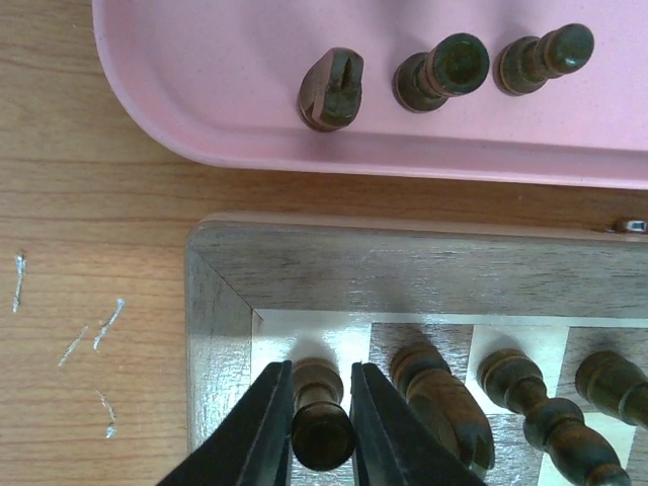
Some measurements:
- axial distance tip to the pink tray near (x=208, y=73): 5.3 centimetres
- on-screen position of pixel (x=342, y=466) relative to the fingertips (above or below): Below
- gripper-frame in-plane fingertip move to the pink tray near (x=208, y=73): Left by 3.4 centimetres, up by 6.8 centimetres
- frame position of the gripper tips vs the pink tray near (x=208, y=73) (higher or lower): Lower
